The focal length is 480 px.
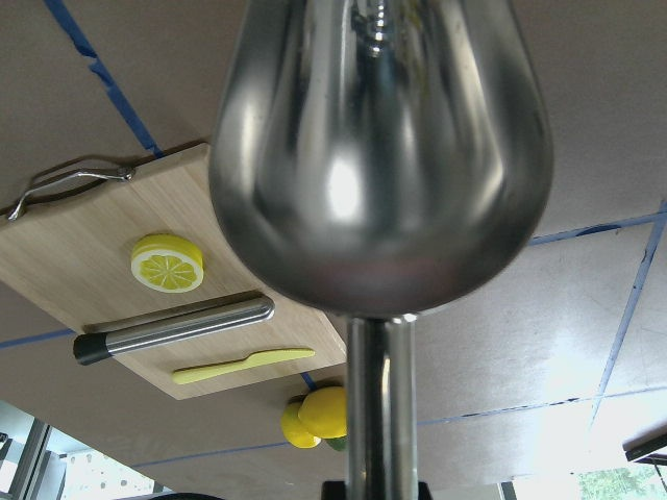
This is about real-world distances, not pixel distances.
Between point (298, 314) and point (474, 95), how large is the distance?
0.401m

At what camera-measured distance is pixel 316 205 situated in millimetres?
109

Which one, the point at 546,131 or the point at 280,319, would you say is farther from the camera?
the point at 280,319

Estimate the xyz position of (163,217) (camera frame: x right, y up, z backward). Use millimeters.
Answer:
(-137, 25, -383)

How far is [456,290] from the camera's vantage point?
12.0cm

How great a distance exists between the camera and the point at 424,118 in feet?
0.358

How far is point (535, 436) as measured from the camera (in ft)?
2.798

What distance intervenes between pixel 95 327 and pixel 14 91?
258 mm

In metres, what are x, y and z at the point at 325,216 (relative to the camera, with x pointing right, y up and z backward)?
(-0.002, 0.007, -0.109)

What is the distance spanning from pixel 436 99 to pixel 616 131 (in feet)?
1.065

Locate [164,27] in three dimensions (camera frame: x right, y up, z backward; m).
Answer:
(-0.103, 0.134, -0.291)

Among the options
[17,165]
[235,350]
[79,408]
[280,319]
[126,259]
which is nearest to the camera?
[17,165]

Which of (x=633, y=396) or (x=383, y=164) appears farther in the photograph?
(x=633, y=396)

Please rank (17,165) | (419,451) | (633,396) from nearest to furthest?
1. (17,165)
2. (633,396)
3. (419,451)

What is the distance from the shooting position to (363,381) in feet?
0.363

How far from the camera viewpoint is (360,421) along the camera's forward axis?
11.0 centimetres

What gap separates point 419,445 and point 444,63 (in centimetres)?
84.5

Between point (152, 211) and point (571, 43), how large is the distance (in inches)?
12.67

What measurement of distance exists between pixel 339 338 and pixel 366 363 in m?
0.445

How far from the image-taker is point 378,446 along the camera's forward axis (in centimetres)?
10.7

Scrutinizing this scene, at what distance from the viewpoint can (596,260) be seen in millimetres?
484

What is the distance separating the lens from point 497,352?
0.615 meters

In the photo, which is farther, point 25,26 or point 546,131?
point 25,26
